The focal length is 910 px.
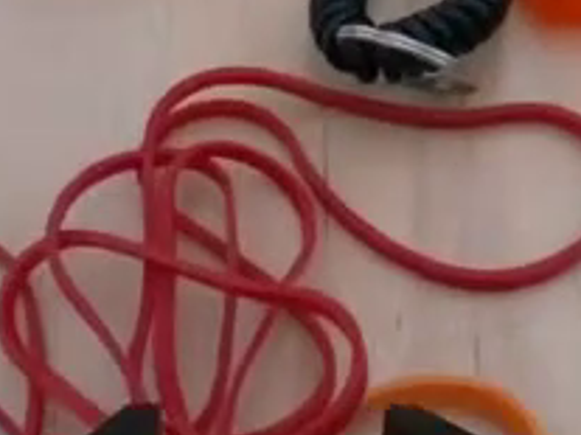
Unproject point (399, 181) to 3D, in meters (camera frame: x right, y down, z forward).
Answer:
(0.018, -0.006, 0.154)

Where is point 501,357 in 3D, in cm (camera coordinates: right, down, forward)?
(3.0, 2.0, 13.3)

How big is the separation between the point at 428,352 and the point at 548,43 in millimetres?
65

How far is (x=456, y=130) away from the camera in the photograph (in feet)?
0.521

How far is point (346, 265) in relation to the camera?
0.145m

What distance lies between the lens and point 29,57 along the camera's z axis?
183mm

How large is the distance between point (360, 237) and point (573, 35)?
0.056 m

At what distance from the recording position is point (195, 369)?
137mm

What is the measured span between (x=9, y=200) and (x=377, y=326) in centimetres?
7.1

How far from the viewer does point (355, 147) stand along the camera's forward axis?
0.159 m

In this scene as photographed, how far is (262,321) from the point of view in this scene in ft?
0.461

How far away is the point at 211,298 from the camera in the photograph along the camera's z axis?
0.144 meters

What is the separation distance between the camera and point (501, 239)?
14.5 cm

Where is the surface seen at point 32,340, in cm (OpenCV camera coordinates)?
(-4.2, 2.0, 14.2)

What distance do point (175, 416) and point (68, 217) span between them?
4.6cm

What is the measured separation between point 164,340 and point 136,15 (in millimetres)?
78

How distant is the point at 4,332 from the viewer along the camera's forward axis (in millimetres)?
141
